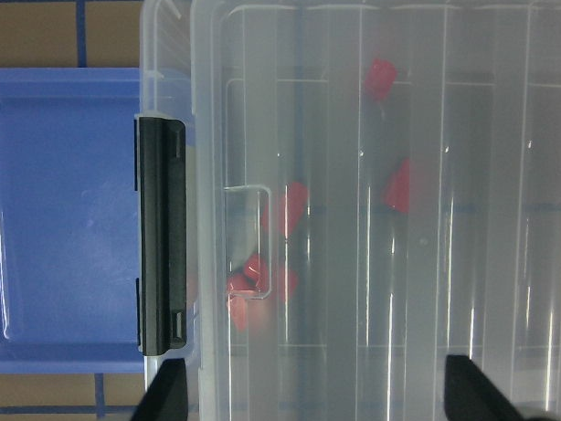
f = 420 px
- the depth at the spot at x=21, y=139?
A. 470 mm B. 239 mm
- A.
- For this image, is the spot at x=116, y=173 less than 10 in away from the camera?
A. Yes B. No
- B.
